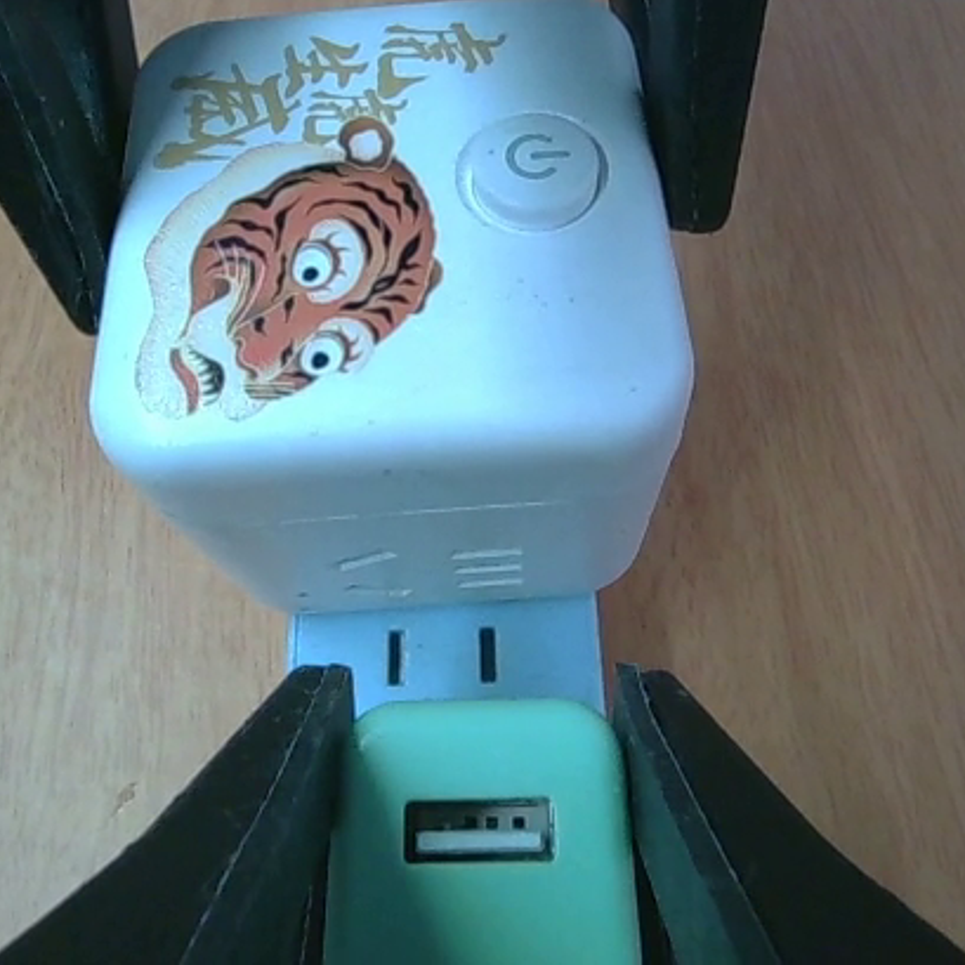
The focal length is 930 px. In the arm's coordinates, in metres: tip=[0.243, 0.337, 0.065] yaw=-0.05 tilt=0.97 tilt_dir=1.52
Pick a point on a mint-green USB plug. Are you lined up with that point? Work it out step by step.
Mint-green USB plug: at (484, 845)
Going straight down, the gripper lands at: (480, 720)
Offset right in the image ≈ 0.001 m
Offset up in the image ≈ -0.013 m
Image right, in the arm's axes = (cos(yaw), sin(yaw)) = (cos(-0.05), sin(-0.05)) = (0.999, -0.050)
Image up, in the arm's axes = (-sin(yaw), cos(yaw)) = (0.050, 0.999)
Move = offset right × image right + offset up × image up = 0.001 × (0.999, -0.050) + (-0.013) × (0.050, 0.999) = (0.000, -0.013) m
New position = tip + move = (0.243, 0.337) + (0.000, -0.013) = (0.243, 0.324) m
Length of the move = √(0.000² + (-0.013)²) = 0.013 m
Lined up (within 0.02 m)? 0.013 < 0.02, so yes
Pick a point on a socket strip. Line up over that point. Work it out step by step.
Socket strip: at (532, 647)
Going straight down, the gripper lands at: (480, 720)
Offset right in the image ≈ 0.007 m
Offset up in the image ≈ 0.012 m
Image right, in the arm's axes = (cos(yaw), sin(yaw)) = (cos(-0.05), sin(-0.05)) = (0.999, -0.050)
Image up, in the arm's axes = (-sin(yaw), cos(yaw)) = (0.050, 0.999)
Move = offset right × image right + offset up × image up = 0.007 × (0.999, -0.050) + 0.012 × (0.050, 0.999) = (0.008, 0.012) m
New position = tip + move = (0.243, 0.337) + (0.008, 0.012) = (0.251, 0.349) m
Length of the move = √(0.008² + 0.012²) = 0.014 m
Lined up to begin with (within 0.02 m)? 0.014 < 0.02, so yes
